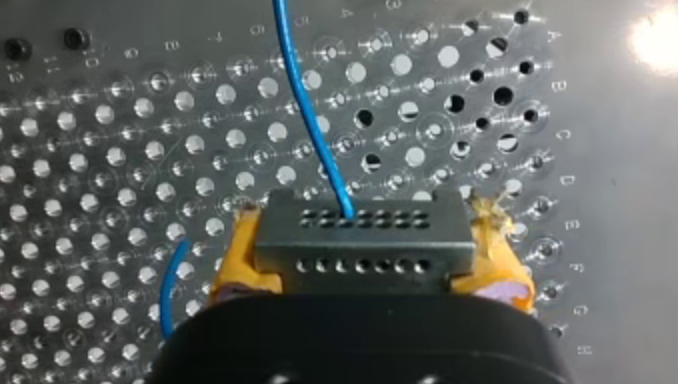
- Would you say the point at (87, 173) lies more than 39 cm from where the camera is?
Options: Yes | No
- No
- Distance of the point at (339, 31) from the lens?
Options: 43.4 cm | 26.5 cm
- 26.5 cm
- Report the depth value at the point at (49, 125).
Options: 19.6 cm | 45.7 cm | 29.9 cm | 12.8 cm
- 29.9 cm
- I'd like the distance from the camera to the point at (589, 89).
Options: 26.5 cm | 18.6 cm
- 26.5 cm
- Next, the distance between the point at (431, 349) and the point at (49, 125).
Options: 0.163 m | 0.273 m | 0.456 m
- 0.273 m
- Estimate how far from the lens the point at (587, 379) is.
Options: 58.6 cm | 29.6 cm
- 29.6 cm
